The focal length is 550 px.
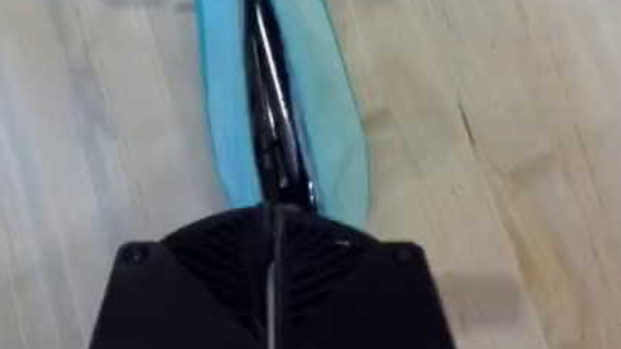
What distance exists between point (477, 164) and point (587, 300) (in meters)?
0.11

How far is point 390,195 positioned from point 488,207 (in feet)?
0.20

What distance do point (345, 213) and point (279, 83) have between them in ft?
0.26

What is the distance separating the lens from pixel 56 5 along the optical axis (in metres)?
0.38

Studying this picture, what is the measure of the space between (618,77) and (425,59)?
0.12m

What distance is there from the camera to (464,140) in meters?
0.37

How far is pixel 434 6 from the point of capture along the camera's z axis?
378mm

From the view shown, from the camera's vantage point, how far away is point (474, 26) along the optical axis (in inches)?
14.85

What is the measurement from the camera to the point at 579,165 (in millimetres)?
367

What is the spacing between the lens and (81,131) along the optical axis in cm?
36.6

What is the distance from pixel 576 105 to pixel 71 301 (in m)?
0.36

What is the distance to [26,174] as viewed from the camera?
362 millimetres

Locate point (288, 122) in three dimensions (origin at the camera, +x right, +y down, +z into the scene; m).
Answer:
(-0.012, -0.028, 0.296)

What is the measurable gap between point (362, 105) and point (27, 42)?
23.8 cm

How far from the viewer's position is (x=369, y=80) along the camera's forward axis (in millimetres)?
372

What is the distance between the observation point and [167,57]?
37.2 cm

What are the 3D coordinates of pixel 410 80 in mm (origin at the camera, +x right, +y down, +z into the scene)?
(66, -63, 372)

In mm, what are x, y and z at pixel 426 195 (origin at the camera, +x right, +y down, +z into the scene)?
(75, 14, 363)
